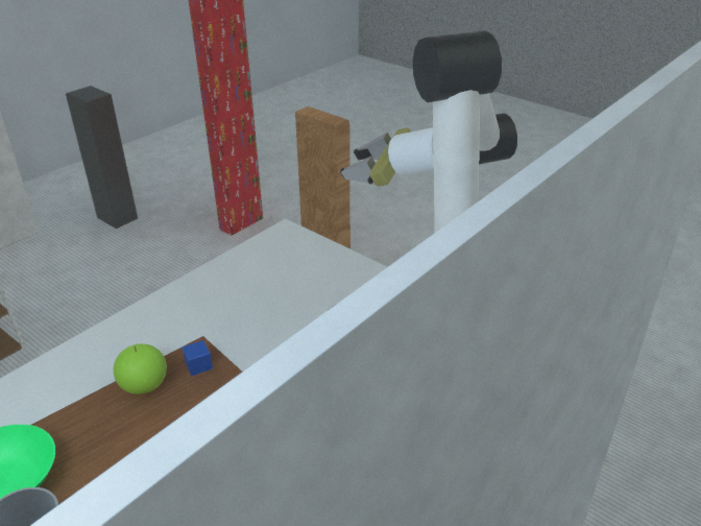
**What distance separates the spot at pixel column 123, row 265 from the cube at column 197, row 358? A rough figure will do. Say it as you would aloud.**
One hundred seventy-five centimetres

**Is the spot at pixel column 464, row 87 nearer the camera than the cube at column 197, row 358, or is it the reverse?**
The spot at pixel column 464, row 87

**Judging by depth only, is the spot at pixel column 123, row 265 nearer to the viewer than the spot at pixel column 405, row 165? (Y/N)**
N

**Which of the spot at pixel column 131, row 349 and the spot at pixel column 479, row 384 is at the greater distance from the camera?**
The spot at pixel column 131, row 349

